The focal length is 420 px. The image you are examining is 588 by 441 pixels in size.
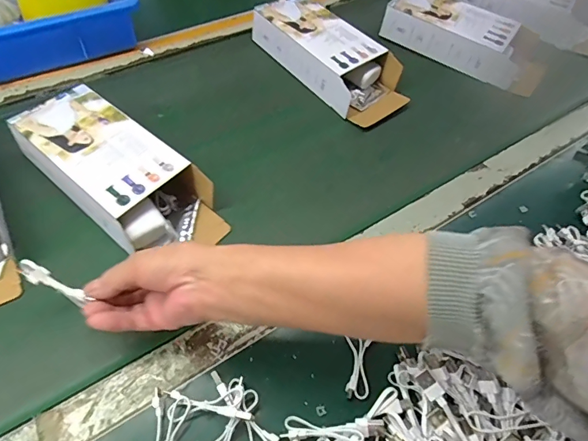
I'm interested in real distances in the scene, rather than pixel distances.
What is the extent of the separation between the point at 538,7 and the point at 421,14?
228mm

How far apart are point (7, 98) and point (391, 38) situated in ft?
1.871

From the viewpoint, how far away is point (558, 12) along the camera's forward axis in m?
0.706

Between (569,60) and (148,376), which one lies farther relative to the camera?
(569,60)

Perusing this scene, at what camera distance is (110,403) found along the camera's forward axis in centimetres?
34.9

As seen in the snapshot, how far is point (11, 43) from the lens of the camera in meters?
0.519

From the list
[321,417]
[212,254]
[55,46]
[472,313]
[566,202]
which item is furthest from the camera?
[55,46]

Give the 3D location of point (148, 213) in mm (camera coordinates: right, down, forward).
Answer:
(-152, -8, 433)

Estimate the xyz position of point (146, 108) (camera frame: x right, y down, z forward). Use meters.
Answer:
(-0.201, -0.153, 0.562)

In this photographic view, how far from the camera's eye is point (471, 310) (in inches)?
10.66

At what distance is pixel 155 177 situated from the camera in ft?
1.405

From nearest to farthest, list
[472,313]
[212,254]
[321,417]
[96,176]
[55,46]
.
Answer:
[472,313] → [212,254] → [321,417] → [96,176] → [55,46]

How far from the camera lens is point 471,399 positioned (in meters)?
0.338

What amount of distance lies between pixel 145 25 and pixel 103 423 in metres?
0.709

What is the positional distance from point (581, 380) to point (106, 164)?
432 mm

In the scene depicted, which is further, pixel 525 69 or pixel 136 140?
pixel 525 69

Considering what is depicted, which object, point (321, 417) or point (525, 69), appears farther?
point (525, 69)

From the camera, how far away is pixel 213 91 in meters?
0.578

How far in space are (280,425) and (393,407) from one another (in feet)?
0.309

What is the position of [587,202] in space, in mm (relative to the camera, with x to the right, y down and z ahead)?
(339, -21, 487)

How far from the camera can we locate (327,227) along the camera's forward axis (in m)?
0.477

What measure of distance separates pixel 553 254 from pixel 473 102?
1.422ft

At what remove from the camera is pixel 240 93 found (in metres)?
0.583
